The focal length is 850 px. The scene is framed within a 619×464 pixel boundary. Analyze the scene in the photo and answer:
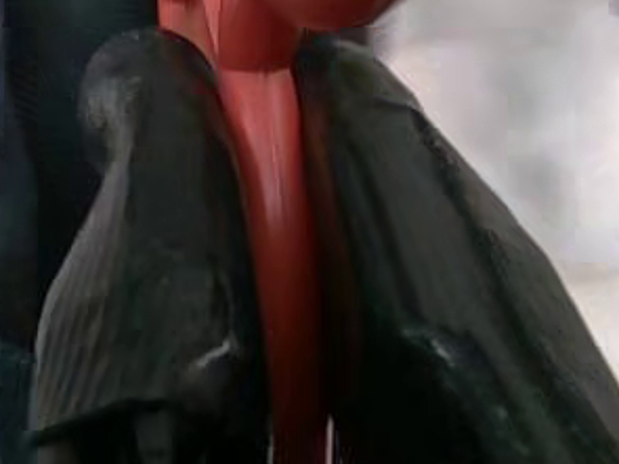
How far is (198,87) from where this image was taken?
3.05 inches

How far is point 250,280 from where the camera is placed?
2.57 inches

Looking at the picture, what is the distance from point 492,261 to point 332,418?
19mm

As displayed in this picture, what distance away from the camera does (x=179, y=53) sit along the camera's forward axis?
81 mm

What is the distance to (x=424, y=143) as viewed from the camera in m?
0.072

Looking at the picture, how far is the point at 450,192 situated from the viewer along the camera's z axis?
0.223 feet

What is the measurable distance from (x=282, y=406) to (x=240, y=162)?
0.82 inches

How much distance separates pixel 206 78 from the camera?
0.080m

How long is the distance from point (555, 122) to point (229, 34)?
890mm

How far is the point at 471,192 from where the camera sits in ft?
0.227

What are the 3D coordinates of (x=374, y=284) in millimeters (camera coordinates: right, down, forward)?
(5, 4, 65)

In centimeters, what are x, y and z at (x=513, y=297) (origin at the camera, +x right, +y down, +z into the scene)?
(1.5, 0.4, 6.6)

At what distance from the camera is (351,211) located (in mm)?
68

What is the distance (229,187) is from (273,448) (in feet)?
0.069

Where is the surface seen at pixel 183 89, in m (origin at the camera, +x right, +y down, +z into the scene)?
(-0.011, -0.013, 0.076)

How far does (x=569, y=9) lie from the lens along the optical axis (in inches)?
38.71

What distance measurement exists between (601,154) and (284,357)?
896 millimetres
